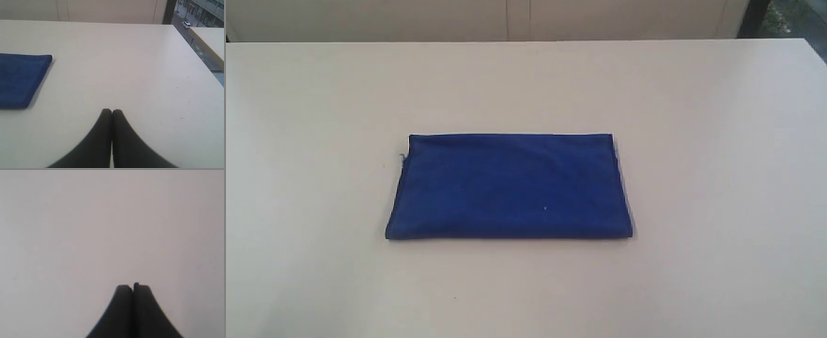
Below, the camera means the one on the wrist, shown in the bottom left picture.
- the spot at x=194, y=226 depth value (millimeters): 311
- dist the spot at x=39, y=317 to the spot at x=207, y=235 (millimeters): 179
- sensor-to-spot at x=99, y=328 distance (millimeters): 86
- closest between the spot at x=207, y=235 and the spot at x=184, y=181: spot at x=207, y=235
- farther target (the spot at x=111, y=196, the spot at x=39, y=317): spot at x=111, y=196
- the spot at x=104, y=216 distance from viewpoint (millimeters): 334
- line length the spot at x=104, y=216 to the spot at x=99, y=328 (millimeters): 256
